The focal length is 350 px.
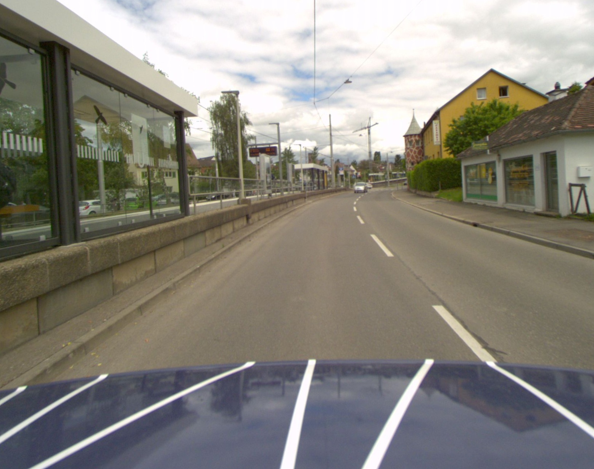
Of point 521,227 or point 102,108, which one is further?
point 521,227

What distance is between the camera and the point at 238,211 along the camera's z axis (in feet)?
35.7

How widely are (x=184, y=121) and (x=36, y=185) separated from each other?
4.39 meters

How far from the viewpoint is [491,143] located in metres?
16.3

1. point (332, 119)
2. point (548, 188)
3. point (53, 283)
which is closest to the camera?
point (53, 283)

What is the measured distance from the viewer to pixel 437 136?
33.8 meters

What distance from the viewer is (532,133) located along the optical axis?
39.6ft

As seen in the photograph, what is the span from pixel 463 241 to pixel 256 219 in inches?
301

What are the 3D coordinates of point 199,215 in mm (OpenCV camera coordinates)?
(-2751, -589, 10000)

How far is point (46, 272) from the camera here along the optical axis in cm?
370

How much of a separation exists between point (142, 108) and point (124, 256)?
115 inches

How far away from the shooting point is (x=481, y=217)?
43.2 feet

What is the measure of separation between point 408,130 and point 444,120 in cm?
1653

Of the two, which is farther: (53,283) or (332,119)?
(332,119)

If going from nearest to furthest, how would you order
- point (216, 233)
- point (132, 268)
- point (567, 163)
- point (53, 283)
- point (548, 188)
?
point (53, 283) < point (132, 268) < point (216, 233) < point (567, 163) < point (548, 188)

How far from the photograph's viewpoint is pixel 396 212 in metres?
17.6

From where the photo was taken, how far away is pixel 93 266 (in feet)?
14.2

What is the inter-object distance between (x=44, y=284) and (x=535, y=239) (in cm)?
943

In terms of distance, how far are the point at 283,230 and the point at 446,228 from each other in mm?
5723

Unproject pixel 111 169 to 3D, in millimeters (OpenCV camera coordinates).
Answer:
(-2681, -955, 5079)

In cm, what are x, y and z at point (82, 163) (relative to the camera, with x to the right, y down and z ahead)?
(-273, -92, 449)

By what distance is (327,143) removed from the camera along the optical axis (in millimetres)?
49761

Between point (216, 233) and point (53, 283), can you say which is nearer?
point (53, 283)
